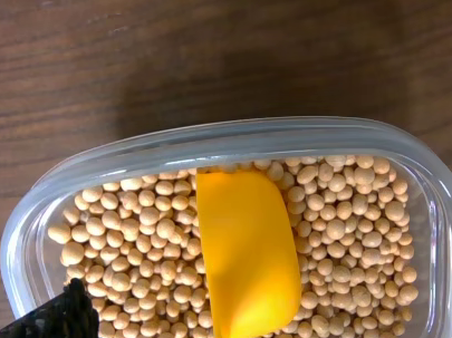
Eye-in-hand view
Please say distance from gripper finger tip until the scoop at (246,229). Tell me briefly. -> Looks like 3.9 centimeters.
